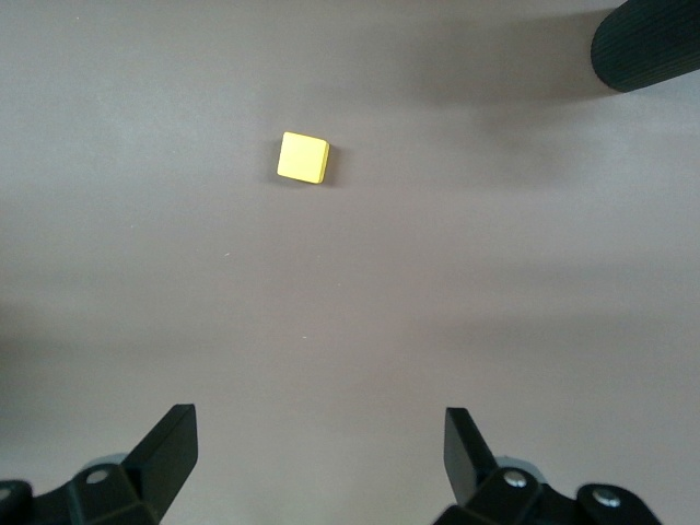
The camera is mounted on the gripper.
Which side of the black cylinder at column 648, row 44 would you tap to send it toward the middle of the picture, right or left?
Answer: Right
If the arm was aimed at the black cylinder at column 648, row 44 but stopped at the yellow block at column 303, row 158, on which side of its target did it miss, left or right?
Answer: Left
